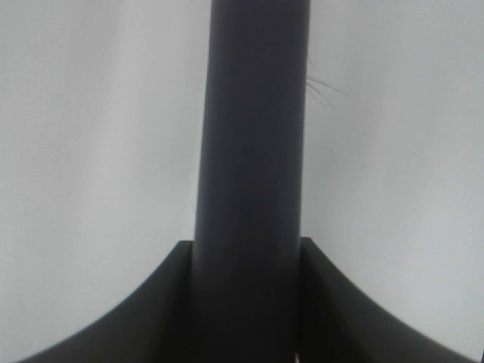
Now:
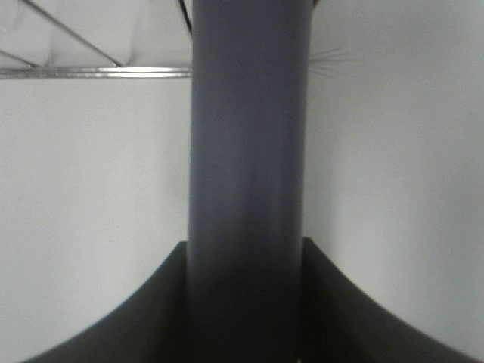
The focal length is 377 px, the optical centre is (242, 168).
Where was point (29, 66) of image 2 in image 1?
out of view
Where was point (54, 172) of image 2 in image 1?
out of view
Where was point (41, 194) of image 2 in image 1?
out of view
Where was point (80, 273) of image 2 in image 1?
[106, 13]
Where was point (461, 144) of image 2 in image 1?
out of view
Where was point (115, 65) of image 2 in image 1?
out of view
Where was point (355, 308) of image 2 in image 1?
on the gripper
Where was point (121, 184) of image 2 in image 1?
out of view
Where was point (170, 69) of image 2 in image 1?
out of view
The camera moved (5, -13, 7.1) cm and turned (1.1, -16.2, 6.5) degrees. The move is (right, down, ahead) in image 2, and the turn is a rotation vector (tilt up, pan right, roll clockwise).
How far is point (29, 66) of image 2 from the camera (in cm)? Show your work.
In image 1: out of view, so can't triangulate
Estimated depth ~ 15.8 cm
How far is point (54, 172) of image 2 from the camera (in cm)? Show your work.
In image 1: out of view, so can't triangulate
Estimated depth ~ 16.5 cm
